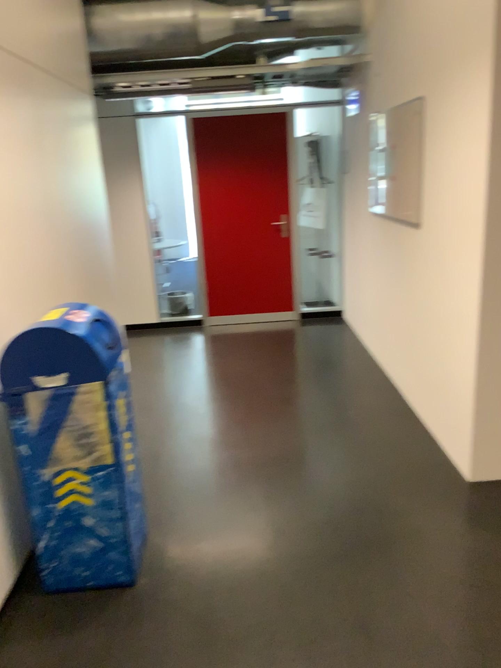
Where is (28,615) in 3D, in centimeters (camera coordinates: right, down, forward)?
(-83, 109, 207)

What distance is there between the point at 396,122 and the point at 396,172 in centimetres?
28

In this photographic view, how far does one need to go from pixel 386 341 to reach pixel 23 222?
8.31 ft

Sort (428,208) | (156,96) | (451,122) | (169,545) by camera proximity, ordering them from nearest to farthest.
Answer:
(169,545) → (451,122) → (428,208) → (156,96)

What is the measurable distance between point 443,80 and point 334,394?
2.10 metres

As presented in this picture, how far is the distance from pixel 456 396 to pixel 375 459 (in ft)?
1.86

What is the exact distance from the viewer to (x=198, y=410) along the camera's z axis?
3.82 metres

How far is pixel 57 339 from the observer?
2.01 m

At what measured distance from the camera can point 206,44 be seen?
412cm

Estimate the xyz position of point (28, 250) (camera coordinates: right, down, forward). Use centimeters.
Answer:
(-97, -34, 243)

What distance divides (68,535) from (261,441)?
144cm

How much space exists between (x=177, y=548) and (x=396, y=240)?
92.0 inches

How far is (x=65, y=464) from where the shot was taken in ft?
6.70

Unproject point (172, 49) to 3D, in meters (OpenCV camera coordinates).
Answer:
(-0.58, -2.08, 4.13)

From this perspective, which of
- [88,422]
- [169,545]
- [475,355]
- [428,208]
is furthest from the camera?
[428,208]

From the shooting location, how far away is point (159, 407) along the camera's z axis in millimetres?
3893

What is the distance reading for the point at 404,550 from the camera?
2311 millimetres

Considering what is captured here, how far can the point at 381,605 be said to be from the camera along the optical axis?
2.03 meters

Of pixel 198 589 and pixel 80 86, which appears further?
pixel 80 86

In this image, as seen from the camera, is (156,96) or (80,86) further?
(156,96)

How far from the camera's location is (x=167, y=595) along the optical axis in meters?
2.14

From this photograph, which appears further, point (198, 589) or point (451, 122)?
point (451, 122)

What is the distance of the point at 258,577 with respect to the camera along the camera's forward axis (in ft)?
7.25
